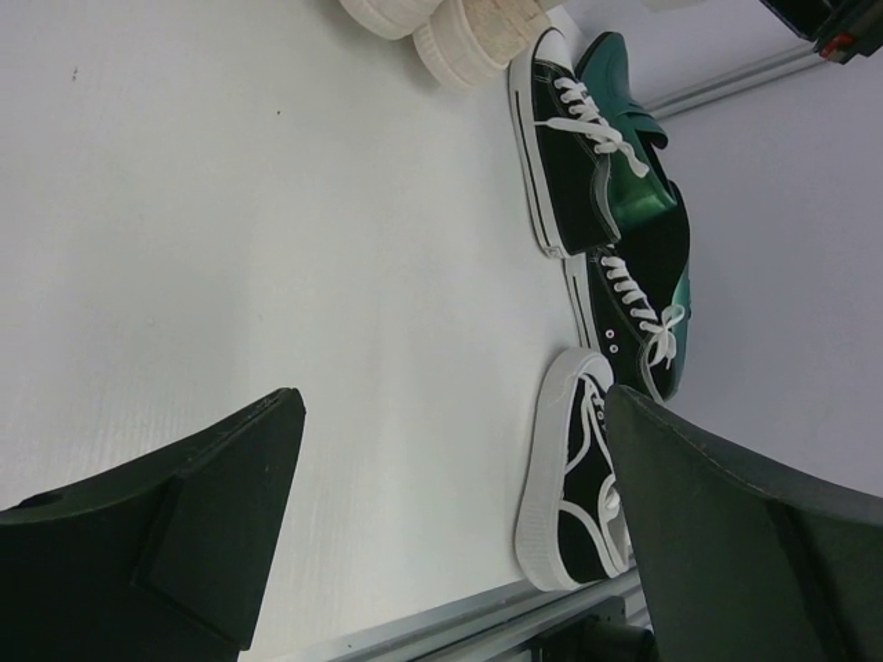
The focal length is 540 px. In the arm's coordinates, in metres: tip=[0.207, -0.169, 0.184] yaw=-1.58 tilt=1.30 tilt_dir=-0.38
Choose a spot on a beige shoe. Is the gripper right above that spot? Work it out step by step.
Beige shoe: at (471, 40)
Going straight down, the gripper lands at: (163, 428)
Gap right in the picture: about 0.145 m
Gap up in the picture: about 0.282 m
Picture right, in the arm's axes = (cos(yaw), sin(yaw)) = (cos(-1.58), sin(-1.58)) = (-0.009, -1.000)
Picture up, in the arm's axes = (-sin(yaw), cos(yaw)) = (1.000, -0.009)
Move = gap right * picture right + gap up * picture up = 0.145 * (-0.009, -1.000) + 0.282 * (1.000, -0.009) = (0.281, -0.148) m
Goal = tip + move = (0.207, -0.169) + (0.281, -0.148) = (0.488, -0.317) m
Distance to move = sqrt(0.281^2 + (-0.148)^2) = 0.318 m
Lined up (within 0.02 m)? 0.318 >= 0.02, so no
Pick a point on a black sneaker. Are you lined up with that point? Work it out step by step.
Black sneaker: at (571, 537)
Going straight down, the gripper lands at: (163, 428)
Gap right in the picture: about 0.318 m
Gap up in the picture: about -0.073 m
Picture right, in the arm's axes = (cos(yaw), sin(yaw)) = (cos(-1.58), sin(-1.58)) = (-0.009, -1.000)
Picture up, in the arm's axes = (-sin(yaw), cos(yaw)) = (1.000, -0.009)
Move = gap right * picture right + gap up * picture up = 0.318 * (-0.009, -1.000) + (-0.073) * (1.000, -0.009) = (-0.076, -0.317) m
Goal = tip + move = (0.207, -0.169) + (-0.076, -0.317) = (0.131, -0.486) m
Distance to move = sqrt((-0.076)^2 + (-0.317)^2) = 0.326 m
Lined up (within 0.02 m)? 0.326 >= 0.02, so no
